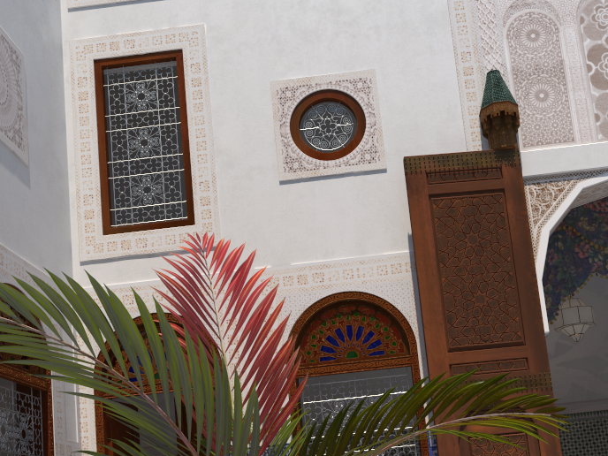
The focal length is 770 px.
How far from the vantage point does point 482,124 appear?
400 cm

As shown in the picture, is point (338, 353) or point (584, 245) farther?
point (584, 245)

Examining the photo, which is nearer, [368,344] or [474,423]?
[474,423]

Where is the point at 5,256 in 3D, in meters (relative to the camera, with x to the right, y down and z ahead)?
(-1.23, 0.13, 3.32)

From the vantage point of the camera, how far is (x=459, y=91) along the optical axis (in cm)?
415

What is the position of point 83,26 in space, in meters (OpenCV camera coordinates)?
(-1.16, -1.04, 4.52)

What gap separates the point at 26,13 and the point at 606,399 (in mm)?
4595

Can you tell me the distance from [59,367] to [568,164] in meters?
2.65

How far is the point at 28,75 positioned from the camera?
3955 millimetres

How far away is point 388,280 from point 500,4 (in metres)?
1.58

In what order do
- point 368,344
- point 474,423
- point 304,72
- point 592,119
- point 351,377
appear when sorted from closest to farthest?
point 474,423 < point 368,344 < point 592,119 < point 304,72 < point 351,377

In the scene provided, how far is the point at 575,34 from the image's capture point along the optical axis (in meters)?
4.18

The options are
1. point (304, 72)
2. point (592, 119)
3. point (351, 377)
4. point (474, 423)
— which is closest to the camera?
point (474, 423)

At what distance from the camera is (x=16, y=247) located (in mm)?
3457

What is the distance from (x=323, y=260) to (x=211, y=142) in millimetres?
859

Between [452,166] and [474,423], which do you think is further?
[452,166]

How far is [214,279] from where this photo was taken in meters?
3.94

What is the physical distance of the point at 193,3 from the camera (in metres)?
4.49

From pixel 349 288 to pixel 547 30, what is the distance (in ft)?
5.56

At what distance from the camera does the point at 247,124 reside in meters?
4.22

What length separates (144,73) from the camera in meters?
7.10

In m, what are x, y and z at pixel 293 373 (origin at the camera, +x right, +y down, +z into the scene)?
(-0.04, 0.53, 2.83)

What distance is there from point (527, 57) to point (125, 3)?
215cm
